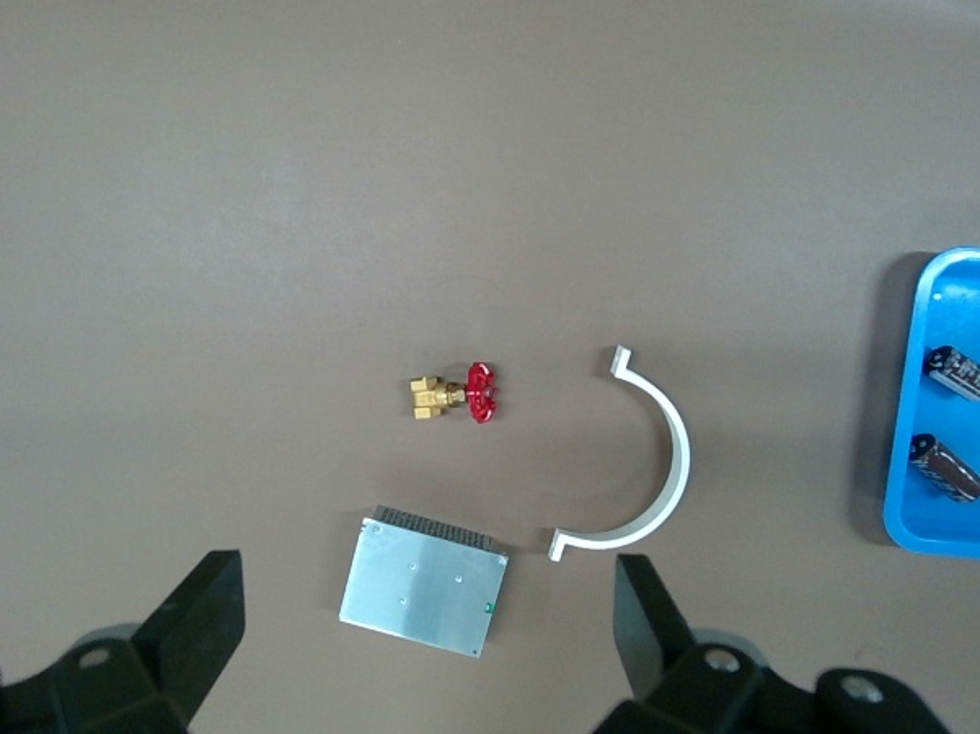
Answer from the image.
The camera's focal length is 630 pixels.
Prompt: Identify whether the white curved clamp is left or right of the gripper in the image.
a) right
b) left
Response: a

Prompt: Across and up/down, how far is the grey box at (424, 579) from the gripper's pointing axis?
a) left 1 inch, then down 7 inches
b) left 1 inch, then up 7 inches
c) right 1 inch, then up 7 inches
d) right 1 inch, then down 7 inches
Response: a

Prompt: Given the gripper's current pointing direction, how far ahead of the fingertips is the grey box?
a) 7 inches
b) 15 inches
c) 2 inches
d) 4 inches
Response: b

